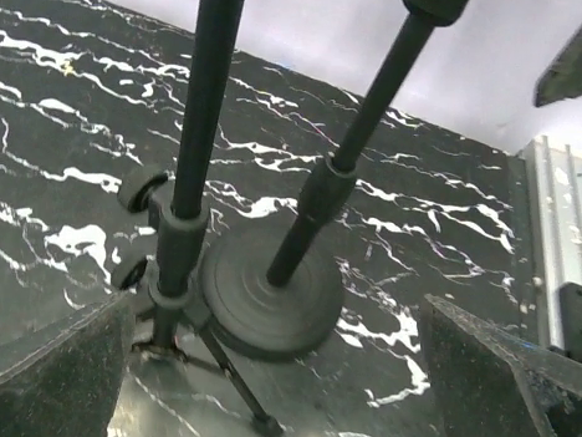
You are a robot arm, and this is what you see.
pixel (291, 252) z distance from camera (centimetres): 30.5
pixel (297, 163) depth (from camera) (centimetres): 43.8
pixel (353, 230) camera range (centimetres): 41.4
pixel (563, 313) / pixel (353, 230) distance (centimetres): 20.1
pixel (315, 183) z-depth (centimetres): 24.8
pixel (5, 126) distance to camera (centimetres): 37.6
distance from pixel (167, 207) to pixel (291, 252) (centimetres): 13.4
